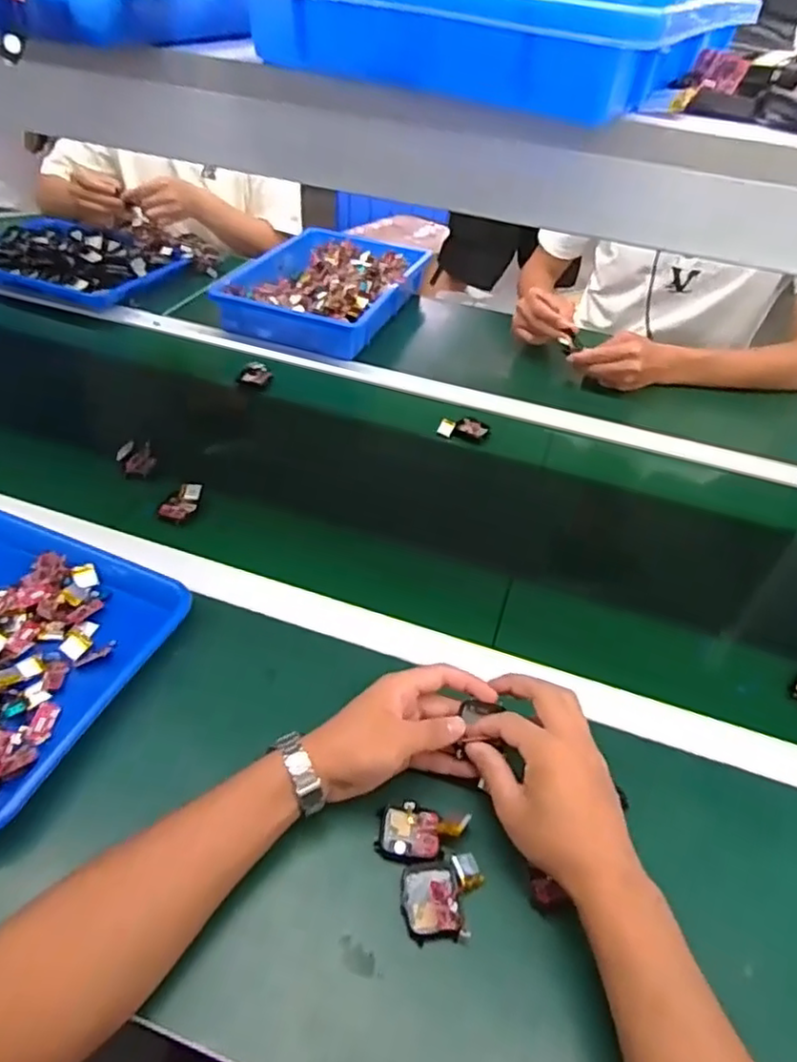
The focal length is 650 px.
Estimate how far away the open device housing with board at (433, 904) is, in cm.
43.4
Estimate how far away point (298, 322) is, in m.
1.057
